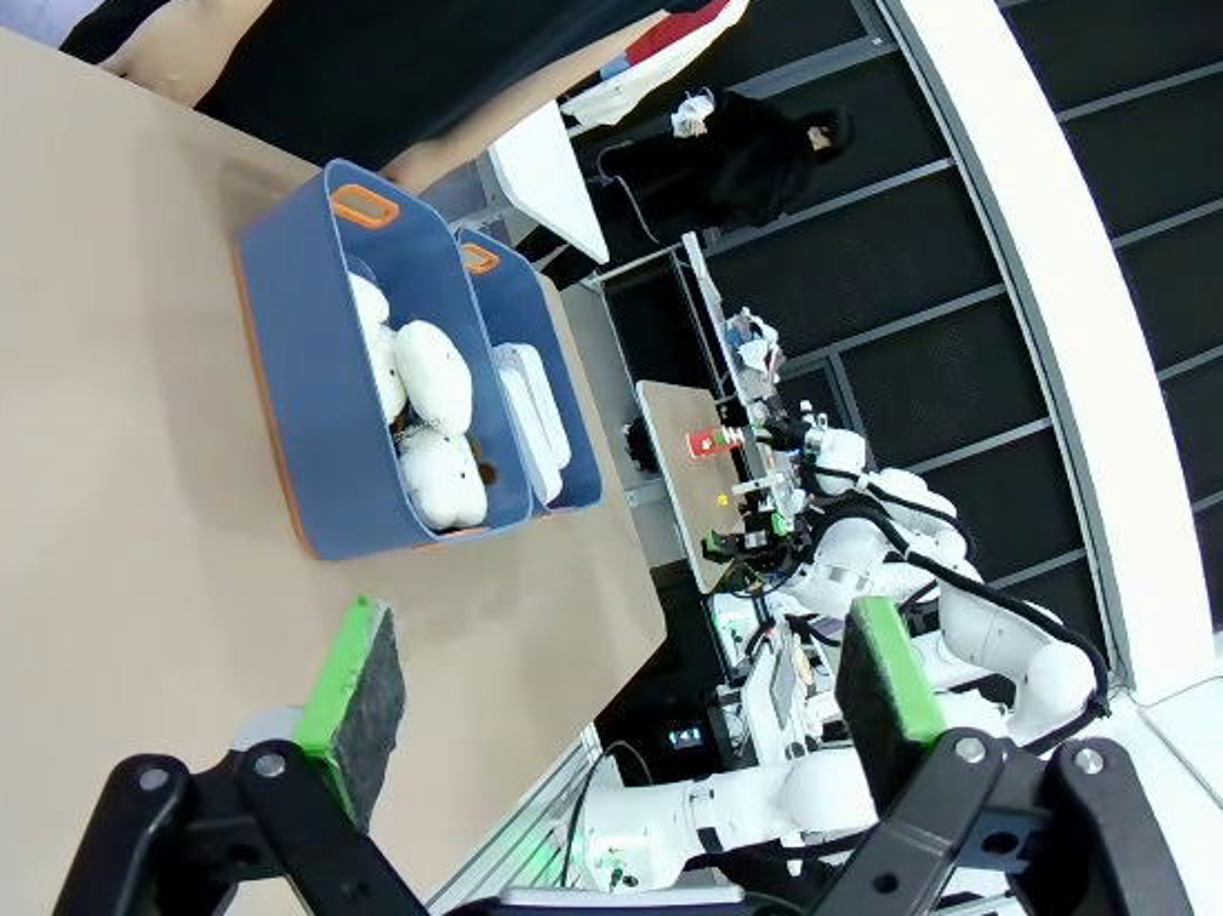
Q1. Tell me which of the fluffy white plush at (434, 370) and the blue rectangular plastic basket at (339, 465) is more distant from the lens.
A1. The fluffy white plush is the farther one.

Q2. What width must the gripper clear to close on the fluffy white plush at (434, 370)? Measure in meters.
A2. I'd put it at 0.053 m.

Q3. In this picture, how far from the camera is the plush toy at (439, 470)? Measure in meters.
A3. The camera is 0.622 m from the plush toy at (439, 470).

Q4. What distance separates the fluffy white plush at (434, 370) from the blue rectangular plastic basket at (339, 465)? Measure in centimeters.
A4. 13.5 cm

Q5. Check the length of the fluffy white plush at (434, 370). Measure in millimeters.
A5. Approximately 97 mm.

